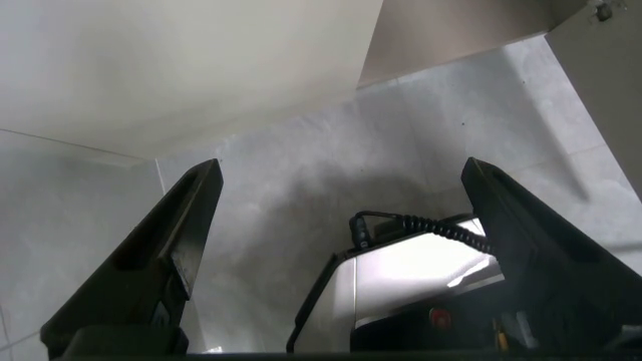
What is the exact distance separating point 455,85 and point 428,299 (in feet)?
1.557

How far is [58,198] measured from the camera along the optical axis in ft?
1.403

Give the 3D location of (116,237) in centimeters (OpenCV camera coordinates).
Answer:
(-32.1, 8.4, 52.3)

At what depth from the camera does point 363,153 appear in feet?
2.317

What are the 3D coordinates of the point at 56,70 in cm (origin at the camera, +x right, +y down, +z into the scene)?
(-20.6, -9.0, 25.8)

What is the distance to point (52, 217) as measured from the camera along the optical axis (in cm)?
41.2

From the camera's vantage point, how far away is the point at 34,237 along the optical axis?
38.0 centimetres

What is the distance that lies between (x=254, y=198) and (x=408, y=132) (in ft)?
1.181

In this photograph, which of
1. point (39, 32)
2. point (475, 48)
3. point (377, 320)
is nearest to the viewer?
point (39, 32)

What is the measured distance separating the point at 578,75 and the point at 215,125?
0.622 m

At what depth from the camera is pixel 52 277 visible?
1.279 ft

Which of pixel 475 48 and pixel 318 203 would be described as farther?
pixel 318 203

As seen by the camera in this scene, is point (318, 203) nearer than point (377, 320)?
No

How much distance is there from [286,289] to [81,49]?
564 millimetres

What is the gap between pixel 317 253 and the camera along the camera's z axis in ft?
2.288

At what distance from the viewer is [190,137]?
0.517 metres

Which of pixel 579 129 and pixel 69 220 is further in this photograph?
pixel 579 129

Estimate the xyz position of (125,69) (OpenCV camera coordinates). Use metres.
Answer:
(-0.169, -0.101, 0.287)

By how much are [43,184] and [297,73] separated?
0.348 metres

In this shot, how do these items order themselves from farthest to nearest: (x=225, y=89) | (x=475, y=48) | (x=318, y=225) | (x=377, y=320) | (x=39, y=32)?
1. (x=318, y=225)
2. (x=475, y=48)
3. (x=377, y=320)
4. (x=225, y=89)
5. (x=39, y=32)

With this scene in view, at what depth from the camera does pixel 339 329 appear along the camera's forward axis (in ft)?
1.529

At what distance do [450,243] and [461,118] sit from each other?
1.177ft

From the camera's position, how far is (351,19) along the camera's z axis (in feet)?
1.079
